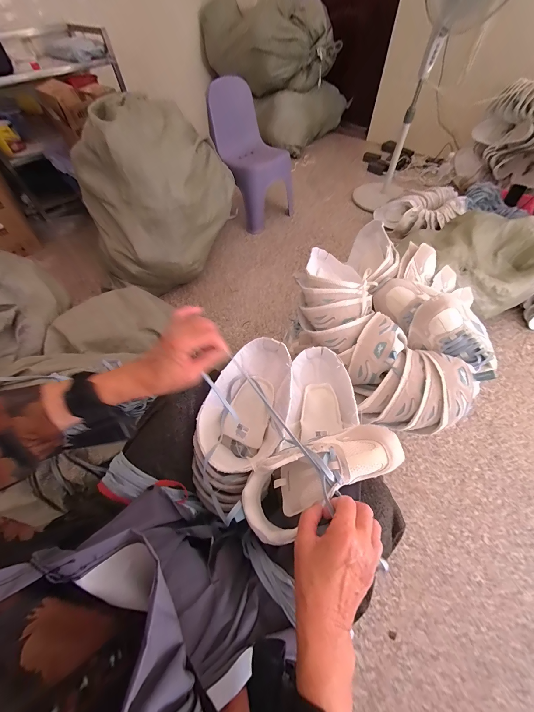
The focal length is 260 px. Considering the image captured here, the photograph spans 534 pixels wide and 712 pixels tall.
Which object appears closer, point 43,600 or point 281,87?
point 43,600

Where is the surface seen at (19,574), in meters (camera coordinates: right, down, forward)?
(-0.186, 0.165, 0.197)

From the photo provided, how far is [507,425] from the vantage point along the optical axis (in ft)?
2.901

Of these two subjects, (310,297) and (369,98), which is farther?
(369,98)

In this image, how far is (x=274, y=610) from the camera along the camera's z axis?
322 millimetres

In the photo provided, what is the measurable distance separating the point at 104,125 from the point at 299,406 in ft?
3.600

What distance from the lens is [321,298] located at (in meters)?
0.554

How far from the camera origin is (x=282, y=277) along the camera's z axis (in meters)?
1.244

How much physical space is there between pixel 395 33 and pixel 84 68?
5.864 feet

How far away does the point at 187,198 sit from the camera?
35.28 inches

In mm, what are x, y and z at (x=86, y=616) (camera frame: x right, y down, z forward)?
(-147, 212, 212)

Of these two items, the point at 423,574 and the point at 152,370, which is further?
the point at 423,574

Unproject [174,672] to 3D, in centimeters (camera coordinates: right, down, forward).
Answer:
(-7.4, 25.4, 20.9)

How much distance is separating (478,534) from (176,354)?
0.947 m

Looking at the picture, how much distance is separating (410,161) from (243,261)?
141.3 centimetres

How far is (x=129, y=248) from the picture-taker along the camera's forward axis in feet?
3.649

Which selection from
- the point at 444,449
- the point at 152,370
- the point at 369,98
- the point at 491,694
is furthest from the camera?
the point at 369,98

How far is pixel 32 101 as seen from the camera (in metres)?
1.393

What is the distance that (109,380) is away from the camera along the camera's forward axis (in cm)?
31.5

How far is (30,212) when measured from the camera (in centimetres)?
144.5

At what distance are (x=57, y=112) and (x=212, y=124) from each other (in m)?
1.038

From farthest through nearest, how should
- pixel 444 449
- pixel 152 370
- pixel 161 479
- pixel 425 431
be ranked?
pixel 444 449 > pixel 425 431 > pixel 161 479 > pixel 152 370

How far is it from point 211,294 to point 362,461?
1.103 m
